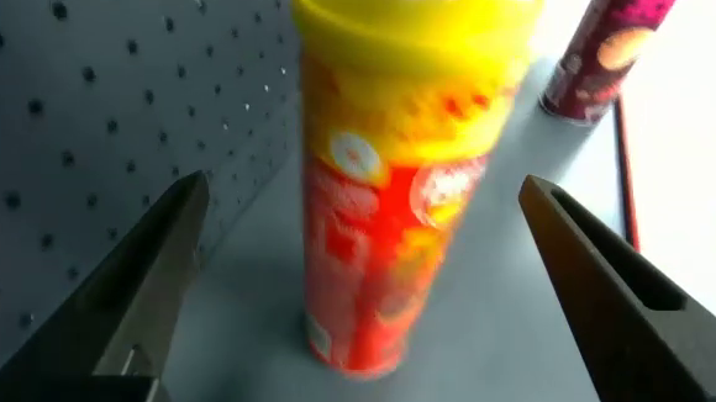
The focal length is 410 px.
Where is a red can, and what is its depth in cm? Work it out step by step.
Location: (631, 1)
Opposite edges: (581, 20), (638, 56)
Apparent span = √((638 − 581)² + (56 − 20)²) = 67 px
Physical span ≈ 5.9 cm
Depth = focal length × physical span ÷ apparent span = 410 × 5.9 ÷ 67 = 36.1 cm
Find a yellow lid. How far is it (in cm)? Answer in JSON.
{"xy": [409, 25], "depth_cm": 9.8}
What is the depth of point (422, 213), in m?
0.140
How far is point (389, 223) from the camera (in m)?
0.141
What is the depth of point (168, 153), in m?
0.235
